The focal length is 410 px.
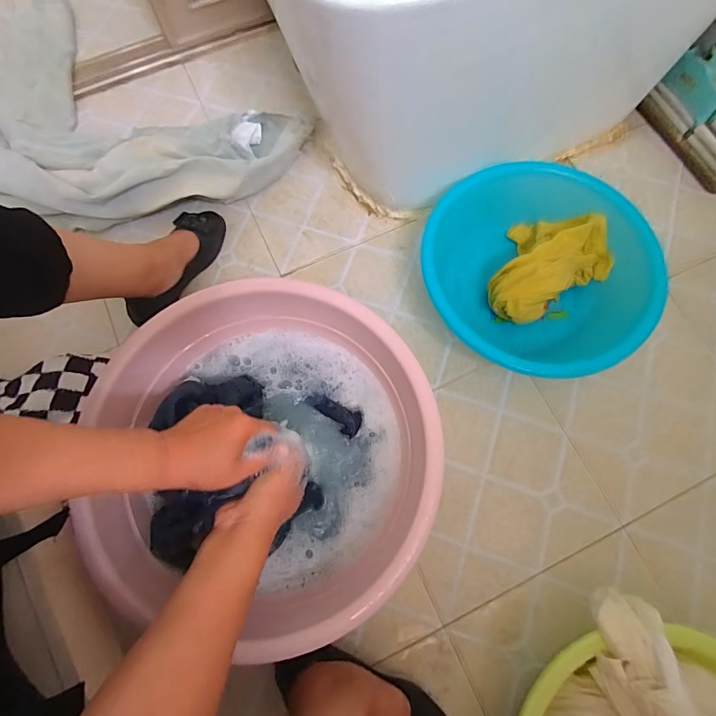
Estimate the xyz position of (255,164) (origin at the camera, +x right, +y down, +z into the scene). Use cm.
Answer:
(-18.1, -34.3, 71.8)

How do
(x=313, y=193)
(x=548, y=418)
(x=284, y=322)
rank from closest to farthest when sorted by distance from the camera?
(x=284, y=322) → (x=548, y=418) → (x=313, y=193)

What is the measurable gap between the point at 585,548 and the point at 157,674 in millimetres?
567

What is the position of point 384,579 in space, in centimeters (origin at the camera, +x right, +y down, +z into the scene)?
(2.8, 23.0, 42.2)

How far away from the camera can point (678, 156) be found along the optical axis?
79.6 centimetres

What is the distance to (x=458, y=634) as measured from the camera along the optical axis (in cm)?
56.4

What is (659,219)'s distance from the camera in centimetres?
76.6

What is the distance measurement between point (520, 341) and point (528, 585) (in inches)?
14.57

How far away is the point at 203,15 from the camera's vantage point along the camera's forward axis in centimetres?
83.0

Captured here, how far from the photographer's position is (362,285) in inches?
28.45

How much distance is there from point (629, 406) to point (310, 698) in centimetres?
61.3

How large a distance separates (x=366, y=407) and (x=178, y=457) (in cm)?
26.2

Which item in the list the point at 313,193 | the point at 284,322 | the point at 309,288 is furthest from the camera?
the point at 313,193

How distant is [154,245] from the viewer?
24.52 inches

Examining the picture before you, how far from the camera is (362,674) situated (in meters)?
0.492

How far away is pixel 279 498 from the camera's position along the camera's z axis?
0.397 metres

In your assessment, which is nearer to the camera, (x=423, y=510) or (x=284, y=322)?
(x=423, y=510)

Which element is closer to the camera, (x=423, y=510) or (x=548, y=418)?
(x=423, y=510)

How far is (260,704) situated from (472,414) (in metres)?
0.495

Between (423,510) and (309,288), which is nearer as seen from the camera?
(423,510)

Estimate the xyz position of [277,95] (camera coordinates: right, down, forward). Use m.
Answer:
(-0.173, -0.568, 0.877)

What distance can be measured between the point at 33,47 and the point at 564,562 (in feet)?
4.804

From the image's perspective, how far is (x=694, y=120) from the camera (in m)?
0.749
